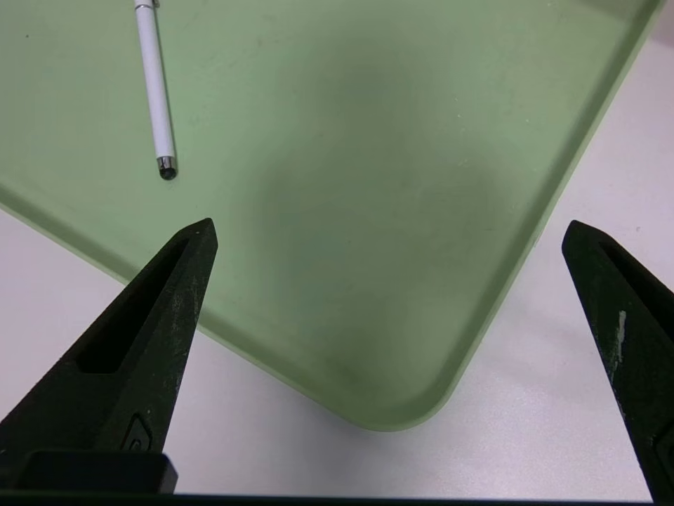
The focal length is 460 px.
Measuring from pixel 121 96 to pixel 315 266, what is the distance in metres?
0.139

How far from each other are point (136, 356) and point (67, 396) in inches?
0.44

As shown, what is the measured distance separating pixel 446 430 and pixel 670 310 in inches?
5.79

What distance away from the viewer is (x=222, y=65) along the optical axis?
23.8cm

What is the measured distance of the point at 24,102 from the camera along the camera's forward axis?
253 millimetres

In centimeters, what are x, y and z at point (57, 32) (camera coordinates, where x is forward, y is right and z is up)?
(25.3, -15.4, 12.1)

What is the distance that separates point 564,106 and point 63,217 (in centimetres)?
25.9

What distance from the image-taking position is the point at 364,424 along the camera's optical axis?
210 millimetres

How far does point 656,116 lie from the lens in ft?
0.678

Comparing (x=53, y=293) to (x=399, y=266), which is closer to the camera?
(x=399, y=266)

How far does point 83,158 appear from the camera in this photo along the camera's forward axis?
9.66 inches

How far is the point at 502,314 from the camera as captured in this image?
0.689ft

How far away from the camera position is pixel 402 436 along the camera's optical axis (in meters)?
0.213

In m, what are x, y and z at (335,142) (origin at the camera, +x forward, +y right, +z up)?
(0.226, 0.000, 0.055)

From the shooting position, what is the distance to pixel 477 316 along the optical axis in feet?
0.688

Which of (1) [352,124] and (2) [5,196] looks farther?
(2) [5,196]

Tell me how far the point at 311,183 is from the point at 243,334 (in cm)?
8.2

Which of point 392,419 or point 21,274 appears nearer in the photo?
point 392,419

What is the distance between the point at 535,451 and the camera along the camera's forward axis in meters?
0.203

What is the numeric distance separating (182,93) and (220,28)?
0.039 metres

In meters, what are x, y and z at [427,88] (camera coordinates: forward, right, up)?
(0.221, 0.044, 0.080)
